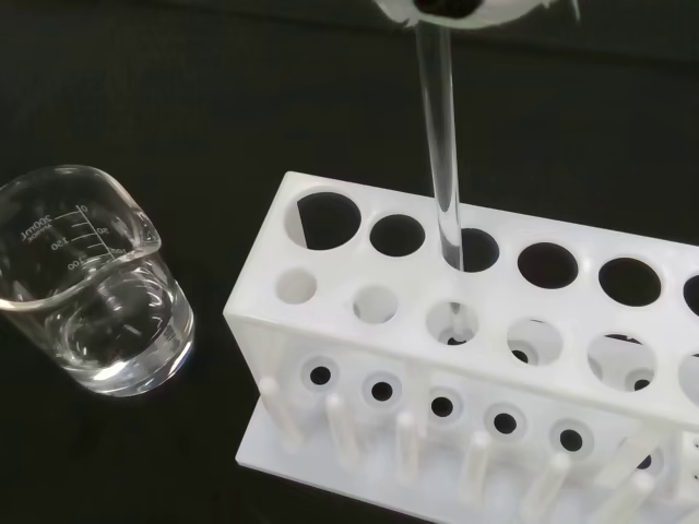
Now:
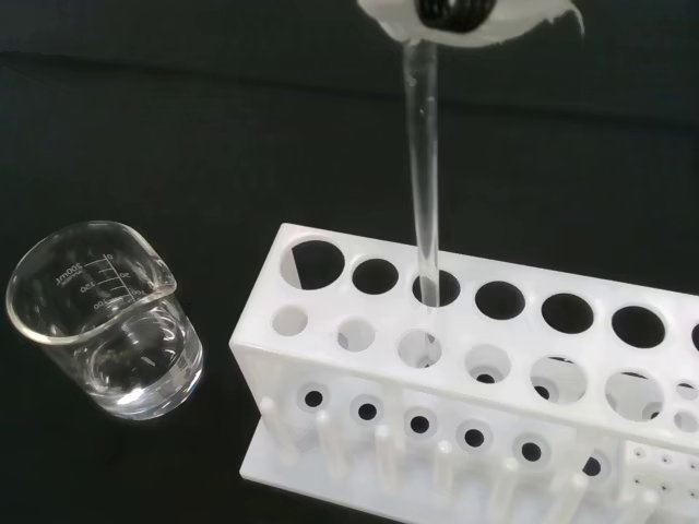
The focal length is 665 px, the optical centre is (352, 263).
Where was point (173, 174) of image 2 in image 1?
[162, 120]
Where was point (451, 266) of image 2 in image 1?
[488, 225]
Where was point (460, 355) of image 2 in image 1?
[501, 331]
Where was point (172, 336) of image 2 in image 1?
[158, 302]
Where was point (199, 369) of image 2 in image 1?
[189, 340]
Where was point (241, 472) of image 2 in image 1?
[238, 458]
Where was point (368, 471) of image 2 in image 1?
[383, 459]
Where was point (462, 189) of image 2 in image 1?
[489, 140]
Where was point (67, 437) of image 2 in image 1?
[39, 415]
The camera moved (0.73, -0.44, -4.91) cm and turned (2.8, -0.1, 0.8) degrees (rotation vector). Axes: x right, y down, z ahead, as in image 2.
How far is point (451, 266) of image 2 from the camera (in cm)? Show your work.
In image 1: (488, 225)
Lens distortion: small
With the camera's turn undone = (488, 225) rotated by (-2.8, 0.1, -0.8) degrees = (489, 256)
Parallax in x = 489 - 451 = 38 px
Pixels from centre = 489 - 352 = 137 px
Depth = (focal length * move right - pixels from centre * move ahead) / parallax = (665 * 0.73 - 137 * (-4.91)) / 38 = (485.45 - (-672.67)) / 38 = 1158.12 / 38 = 30.5 cm
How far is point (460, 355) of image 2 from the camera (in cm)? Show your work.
In image 1: (501, 331)
Lens distortion: small
With the camera's turn undone = (501, 331) rotated by (-2.8, 0.1, -0.8) degrees = (504, 362)
Parallax in x = 504 - 460 = 44 px
Pixels from centre = 504 - 352 = 152 px
Depth = (focal length * move right - pixels from centre * move ahead) / parallax = (665 * 0.73 - 152 * (-4.91)) / 44 = (485.45 - (-746.32)) / 44 = 1231.77 / 44 = 28.0 cm
